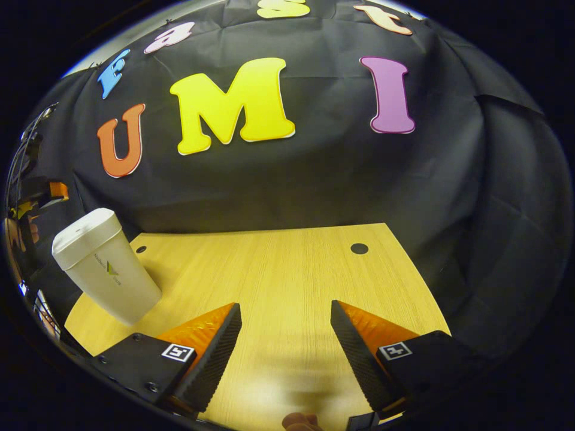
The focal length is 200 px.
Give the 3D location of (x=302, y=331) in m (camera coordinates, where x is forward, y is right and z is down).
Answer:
(0.307, 0.029, 0.258)

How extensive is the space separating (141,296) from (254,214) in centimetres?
45.6

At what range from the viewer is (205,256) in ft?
1.825

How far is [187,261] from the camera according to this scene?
1.750 ft

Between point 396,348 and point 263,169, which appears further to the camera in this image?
point 263,169

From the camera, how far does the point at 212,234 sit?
676mm

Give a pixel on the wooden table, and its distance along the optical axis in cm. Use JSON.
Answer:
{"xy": [292, 275], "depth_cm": 46.2}

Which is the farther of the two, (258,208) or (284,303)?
(258,208)

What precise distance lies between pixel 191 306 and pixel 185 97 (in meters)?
0.664

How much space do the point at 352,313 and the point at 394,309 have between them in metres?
0.312

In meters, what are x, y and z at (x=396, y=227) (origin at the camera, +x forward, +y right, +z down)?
(0.603, 0.390, 0.045)

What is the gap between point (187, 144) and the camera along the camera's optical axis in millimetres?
483

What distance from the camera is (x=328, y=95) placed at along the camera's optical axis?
15.42 inches

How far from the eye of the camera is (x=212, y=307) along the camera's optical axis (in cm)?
37.2

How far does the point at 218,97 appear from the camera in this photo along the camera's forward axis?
1.341ft

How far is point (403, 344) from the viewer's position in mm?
60

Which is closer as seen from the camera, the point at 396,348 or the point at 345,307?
the point at 396,348

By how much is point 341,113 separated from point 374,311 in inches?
21.25
